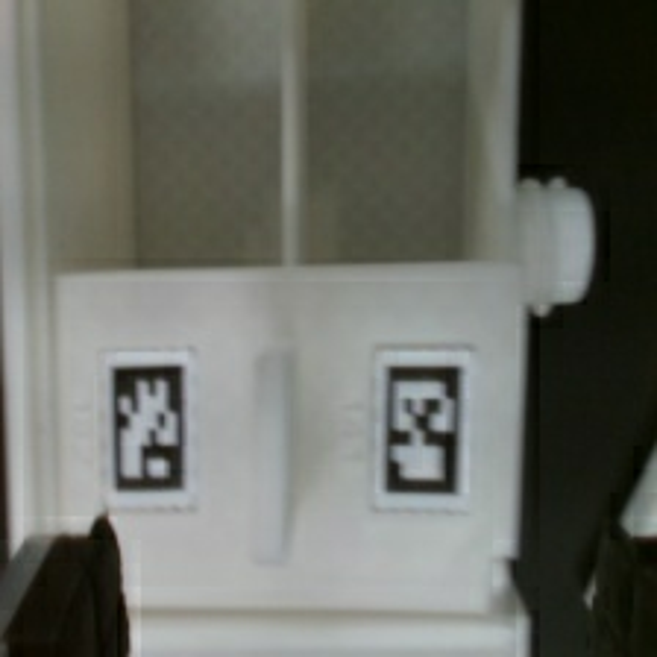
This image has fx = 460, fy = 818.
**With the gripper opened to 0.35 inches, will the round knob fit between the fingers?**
no

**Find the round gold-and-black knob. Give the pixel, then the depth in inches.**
round gold-and-black knob not found

